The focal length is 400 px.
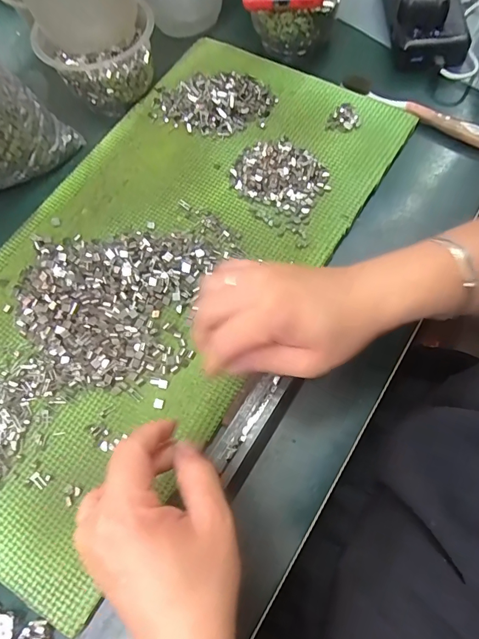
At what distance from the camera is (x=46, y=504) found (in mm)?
282

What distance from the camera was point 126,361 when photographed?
321 millimetres

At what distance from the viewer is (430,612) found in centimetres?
14.3

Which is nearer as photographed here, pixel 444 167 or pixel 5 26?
pixel 444 167

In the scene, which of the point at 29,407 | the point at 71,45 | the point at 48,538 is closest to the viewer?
the point at 48,538

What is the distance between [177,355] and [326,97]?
314 millimetres

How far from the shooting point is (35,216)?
413mm

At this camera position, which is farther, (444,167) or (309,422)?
(444,167)

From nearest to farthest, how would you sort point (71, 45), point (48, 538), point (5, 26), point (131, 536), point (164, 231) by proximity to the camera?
point (131, 536) < point (48, 538) < point (164, 231) < point (71, 45) < point (5, 26)

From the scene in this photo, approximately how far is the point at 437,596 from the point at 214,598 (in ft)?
0.321

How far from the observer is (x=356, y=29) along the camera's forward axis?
512mm

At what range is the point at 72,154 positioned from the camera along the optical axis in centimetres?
45.1

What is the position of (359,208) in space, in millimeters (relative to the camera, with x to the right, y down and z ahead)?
(111, -97, 380)

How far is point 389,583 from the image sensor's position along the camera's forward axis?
0.162m

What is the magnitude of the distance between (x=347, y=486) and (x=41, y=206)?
14.77 inches

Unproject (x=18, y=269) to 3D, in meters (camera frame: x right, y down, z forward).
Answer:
(-0.193, -0.039, 0.382)

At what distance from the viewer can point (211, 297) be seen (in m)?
0.257

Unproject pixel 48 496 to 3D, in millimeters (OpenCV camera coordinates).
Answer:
(-136, 129, 284)

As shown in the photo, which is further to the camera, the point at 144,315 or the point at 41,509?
the point at 144,315

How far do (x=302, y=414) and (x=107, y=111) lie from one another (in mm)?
389

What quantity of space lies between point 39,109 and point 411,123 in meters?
0.354

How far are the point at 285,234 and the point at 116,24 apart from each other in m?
0.269

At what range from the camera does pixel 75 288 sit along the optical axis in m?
0.351
